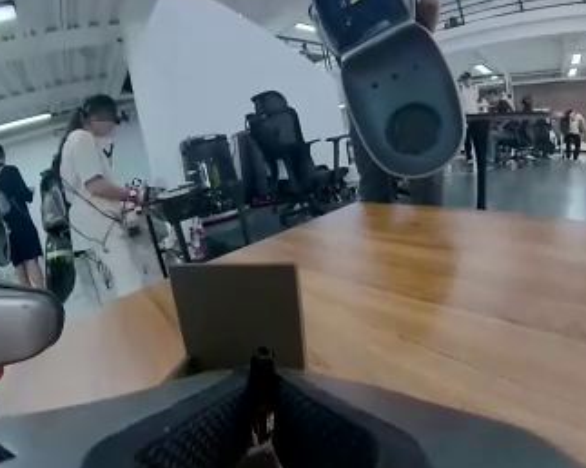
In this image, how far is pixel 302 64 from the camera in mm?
4444

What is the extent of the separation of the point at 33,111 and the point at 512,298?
18.620ft

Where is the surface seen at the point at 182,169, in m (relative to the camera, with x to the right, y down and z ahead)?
(-1.268, -0.753, 2.955)

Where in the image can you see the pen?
(262, 374)

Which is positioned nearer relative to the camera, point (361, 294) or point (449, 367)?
point (449, 367)

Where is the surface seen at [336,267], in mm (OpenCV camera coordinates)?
(80, 61, 494)

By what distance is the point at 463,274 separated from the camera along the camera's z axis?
1.286 feet

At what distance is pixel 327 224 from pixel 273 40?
4.439 m

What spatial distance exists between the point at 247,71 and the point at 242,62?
150 mm

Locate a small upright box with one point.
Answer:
[234, 312]

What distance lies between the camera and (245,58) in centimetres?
352.7

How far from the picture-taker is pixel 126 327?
38.2 cm

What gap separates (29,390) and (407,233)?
29.14 inches

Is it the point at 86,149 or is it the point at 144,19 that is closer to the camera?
the point at 86,149

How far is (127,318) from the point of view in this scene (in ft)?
1.339

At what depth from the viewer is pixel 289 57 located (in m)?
4.194

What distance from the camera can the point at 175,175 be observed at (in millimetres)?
2914

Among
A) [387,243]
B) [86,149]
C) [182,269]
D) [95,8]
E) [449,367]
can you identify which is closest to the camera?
[182,269]

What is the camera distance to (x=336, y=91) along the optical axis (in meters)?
5.276
